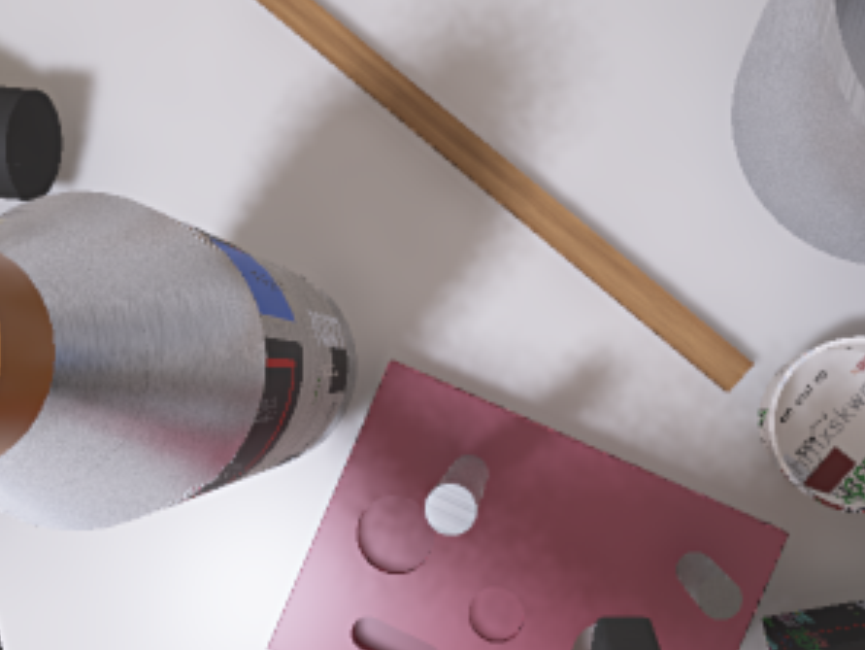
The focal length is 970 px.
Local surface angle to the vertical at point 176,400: 25 degrees
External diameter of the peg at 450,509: 0.4 inches
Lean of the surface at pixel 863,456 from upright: 90 degrees
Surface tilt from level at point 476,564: 0 degrees
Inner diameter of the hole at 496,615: 0.6 inches
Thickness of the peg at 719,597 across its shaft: 0.4 inches
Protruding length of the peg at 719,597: 1.2 inches
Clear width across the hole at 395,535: 0.8 inches
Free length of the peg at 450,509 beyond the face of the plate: 2.7 inches
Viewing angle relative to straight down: 6 degrees
